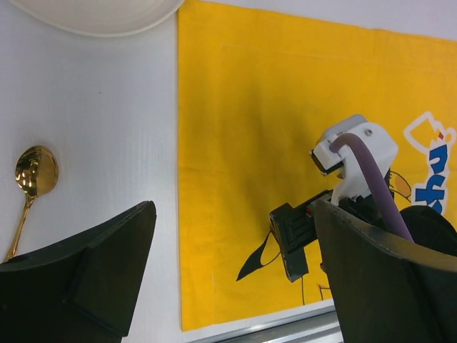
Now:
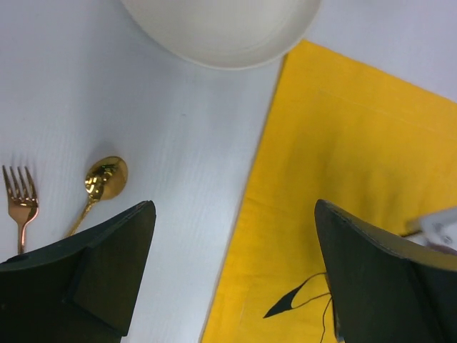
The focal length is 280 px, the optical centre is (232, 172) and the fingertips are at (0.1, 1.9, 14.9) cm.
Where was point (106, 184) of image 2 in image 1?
[36, 176]
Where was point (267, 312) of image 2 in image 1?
[238, 274]
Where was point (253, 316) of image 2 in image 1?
[226, 281]
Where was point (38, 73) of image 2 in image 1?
out of view
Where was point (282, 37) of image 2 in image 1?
out of view
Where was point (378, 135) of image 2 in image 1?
[295, 76]
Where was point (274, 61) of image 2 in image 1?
[170, 16]
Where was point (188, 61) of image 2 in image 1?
[86, 34]
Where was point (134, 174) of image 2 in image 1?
[64, 161]
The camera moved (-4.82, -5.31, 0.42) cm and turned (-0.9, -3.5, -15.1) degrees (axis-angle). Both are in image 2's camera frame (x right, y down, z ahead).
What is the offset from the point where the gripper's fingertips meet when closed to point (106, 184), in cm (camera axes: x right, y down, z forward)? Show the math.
Match in image 1: (36, 176)
Lens distortion: small
With the camera's turn undone = (36, 176) rotated by (0.9, 3.5, 15.1) degrees = (66, 124)
Disparity in y = 124 - 184 = -60 px
Pixels from centre = 124 - 172 = -48 px
Depth = (focal length * move down - pixels from centre * move ahead) / disparity = (280 * (-5.31) - (-48) * 0.42) / (-60) = (-1486.8 - (-20.16)) / (-60) = -1466.64 / (-60) = 24.4 cm
Right of the camera = (x - centre x) * depth / focal length = (106 - 232) * 24.4 / 280 = -11.0 cm
Down from the camera = (y - centre y) * depth / focal length = (184 - 172) * 24.4 / 280 = 1.0 cm
Offset = (right, down, depth) - fingertips = (-11.0, 1.0, 24.4) - (0.1, 1.9, 14.9) = (-11.1, -0.9, 9.5) cm
Between the fingers? no
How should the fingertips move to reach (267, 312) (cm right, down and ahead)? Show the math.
Match in image 1: (238, 274)
Lens distortion: small
With the camera's turn undone = (238, 274) rotated by (0.9, 3.5, 15.1) degrees = (229, 269)
Disparity in y = 269 - 312 = -43 px
Pixels from centre = 269 - 172 = 97 px
Depth = (focal length * move down - pixels from centre * move ahead) / disparity = (280 * (-5.31) - 97 * 0.42) / (-43) = (-1486.8 - 40.74) / (-43) = -1527.54 / (-43) = 35.5 cm
Right of the camera ≈ 4.5 cm
Down from the camera ≈ 17.9 cm
Offset = (right, down, depth) - fingertips = (4.5, 17.9, 35.5) - (0.1, 1.9, 14.9) = (4.4, 16.0, 20.6) cm
Between the fingers? no
